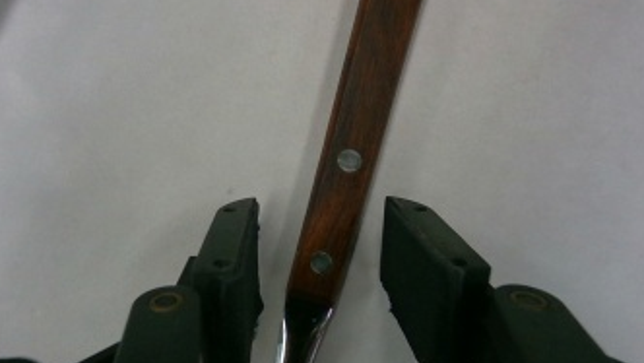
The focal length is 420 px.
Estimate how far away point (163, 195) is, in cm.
11.8
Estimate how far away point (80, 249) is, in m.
0.117
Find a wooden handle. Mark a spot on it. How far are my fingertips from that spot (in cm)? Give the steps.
Where the fingertips would meet: pixel (322, 230), depth ~ 11.4 cm
Wooden handle: pixel (371, 88), depth ~ 11.0 cm
Ahead = object depth - fingertip depth = 11.0 - 11.4 = -0.4 cm
Right of the fingertips ~ 1.3 cm
Down from the fingertips ~ -3.7 cm
Total distance = sqrt(ahead**2 + right**2 + down**2) = sqrt((-0.4)**2 + 1.3**2 + (-3.7)**2) = 3.9 cm
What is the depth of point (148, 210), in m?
0.118
